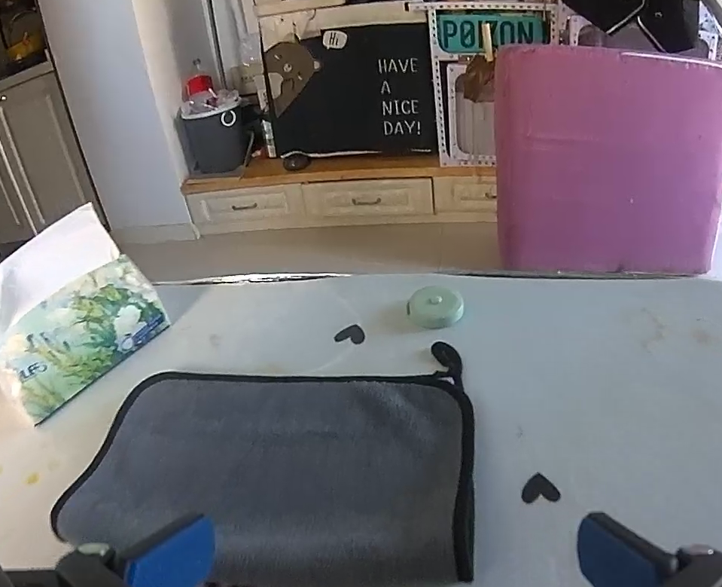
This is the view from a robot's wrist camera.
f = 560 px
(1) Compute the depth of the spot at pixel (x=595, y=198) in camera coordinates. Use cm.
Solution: 158.3 cm.
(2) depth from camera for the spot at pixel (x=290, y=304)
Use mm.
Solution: The camera is 550 mm from the spot at pixel (x=290, y=304).
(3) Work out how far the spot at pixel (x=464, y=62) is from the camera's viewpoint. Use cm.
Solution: Roughly 167.0 cm from the viewpoint.
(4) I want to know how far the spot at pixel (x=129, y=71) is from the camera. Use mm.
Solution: 1849 mm, roughly.
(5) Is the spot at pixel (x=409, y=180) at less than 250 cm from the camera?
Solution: yep
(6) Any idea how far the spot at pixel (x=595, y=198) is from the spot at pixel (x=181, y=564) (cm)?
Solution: About 169.2 cm.
